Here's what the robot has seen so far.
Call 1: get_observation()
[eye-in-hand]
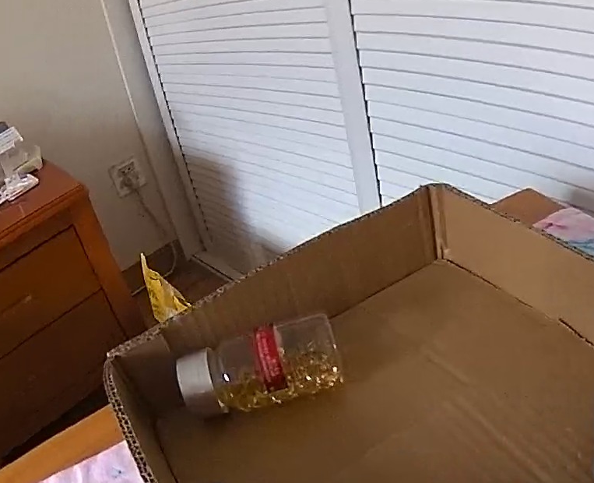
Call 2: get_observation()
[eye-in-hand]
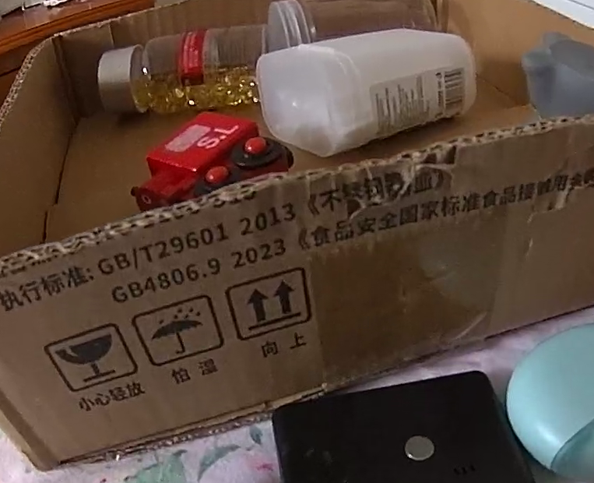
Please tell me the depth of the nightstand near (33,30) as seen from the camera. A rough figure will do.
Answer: 92 centimeters
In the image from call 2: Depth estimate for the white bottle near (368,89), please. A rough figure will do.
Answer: 23 centimeters
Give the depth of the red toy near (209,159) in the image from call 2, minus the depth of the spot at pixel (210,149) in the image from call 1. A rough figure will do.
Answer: -113 centimeters
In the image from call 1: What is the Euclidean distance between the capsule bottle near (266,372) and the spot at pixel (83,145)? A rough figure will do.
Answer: 123 centimeters
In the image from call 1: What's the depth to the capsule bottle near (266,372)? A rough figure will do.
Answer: 31 centimeters
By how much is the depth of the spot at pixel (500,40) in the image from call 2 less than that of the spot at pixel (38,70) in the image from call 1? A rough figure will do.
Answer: 95 centimeters
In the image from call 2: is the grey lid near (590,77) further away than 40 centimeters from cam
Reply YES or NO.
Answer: NO
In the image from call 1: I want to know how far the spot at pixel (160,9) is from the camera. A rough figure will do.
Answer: 120 centimeters
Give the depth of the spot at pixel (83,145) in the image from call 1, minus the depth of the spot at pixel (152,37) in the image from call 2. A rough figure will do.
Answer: 105 centimeters
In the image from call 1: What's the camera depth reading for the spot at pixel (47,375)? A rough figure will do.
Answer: 106 centimeters
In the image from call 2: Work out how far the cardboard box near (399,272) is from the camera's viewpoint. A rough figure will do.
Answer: 15 centimeters
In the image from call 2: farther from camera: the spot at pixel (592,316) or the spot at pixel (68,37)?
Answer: the spot at pixel (68,37)
